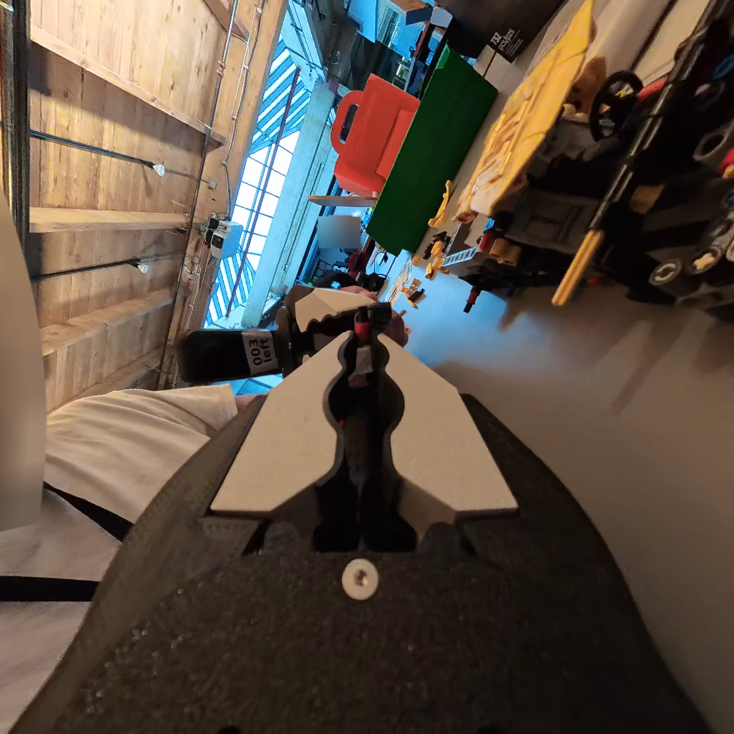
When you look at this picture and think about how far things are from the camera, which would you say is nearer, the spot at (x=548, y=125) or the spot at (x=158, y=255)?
The spot at (x=548, y=125).
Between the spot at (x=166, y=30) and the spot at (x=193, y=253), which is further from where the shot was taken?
The spot at (x=193, y=253).
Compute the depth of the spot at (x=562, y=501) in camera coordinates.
About 0.07 metres.
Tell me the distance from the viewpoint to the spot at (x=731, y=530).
About 0.07 metres.
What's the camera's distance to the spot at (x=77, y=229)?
About 2.90 metres.
